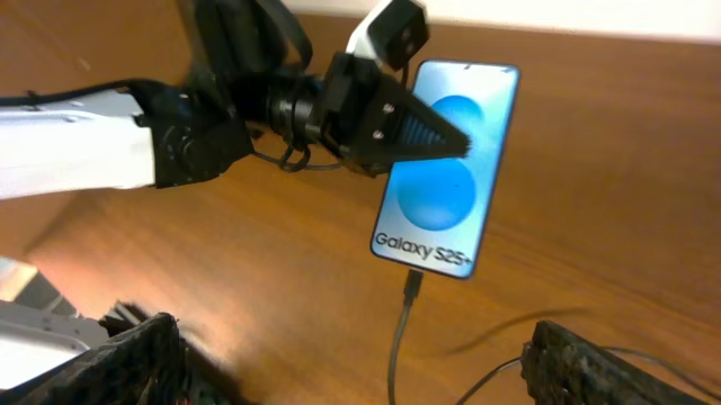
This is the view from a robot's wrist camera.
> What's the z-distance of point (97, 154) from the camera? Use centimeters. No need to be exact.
Approx. 24 centimeters.
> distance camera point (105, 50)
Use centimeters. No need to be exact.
Approx. 79 centimeters.
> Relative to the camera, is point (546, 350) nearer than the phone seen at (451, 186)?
Yes.
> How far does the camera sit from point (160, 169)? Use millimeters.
Approx. 271 millimeters.
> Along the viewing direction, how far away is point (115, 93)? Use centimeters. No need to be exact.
Approx. 27 centimeters.
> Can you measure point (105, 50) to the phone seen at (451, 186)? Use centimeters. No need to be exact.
Approx. 87 centimeters.
